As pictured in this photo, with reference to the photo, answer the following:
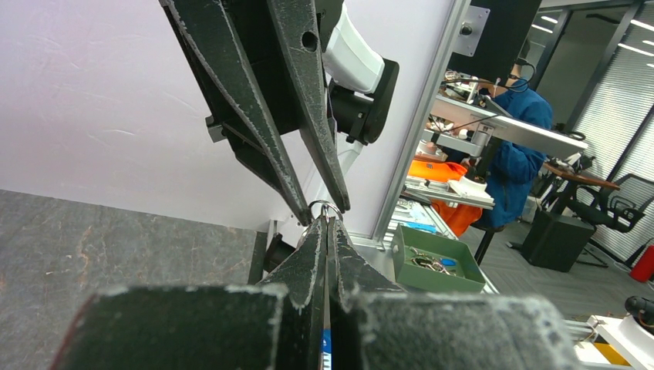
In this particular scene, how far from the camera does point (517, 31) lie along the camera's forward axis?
0.795 metres

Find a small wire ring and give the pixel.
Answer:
(325, 207)

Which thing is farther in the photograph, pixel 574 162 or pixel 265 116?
pixel 574 162

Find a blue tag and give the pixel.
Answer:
(325, 358)

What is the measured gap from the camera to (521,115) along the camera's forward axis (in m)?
1.463

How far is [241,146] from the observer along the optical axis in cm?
19.7

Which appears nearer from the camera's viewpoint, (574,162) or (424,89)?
(424,89)

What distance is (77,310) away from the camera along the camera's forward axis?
0.500 m

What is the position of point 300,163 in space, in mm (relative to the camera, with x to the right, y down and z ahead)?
(-74, -51, 770)

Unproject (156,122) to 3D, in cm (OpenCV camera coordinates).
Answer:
(-39.7, -14.4, 74.7)

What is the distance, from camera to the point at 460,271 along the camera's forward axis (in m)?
0.870

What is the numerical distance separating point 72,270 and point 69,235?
10.8 cm

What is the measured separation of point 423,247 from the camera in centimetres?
92.3

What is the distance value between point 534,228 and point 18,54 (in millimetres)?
3370

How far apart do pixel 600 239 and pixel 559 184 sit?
2.768 ft

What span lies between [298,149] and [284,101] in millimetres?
595

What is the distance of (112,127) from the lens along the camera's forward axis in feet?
2.432

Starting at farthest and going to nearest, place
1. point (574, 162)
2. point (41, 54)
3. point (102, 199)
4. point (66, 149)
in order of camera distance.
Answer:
point (574, 162)
point (102, 199)
point (66, 149)
point (41, 54)

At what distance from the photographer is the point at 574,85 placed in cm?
410.6
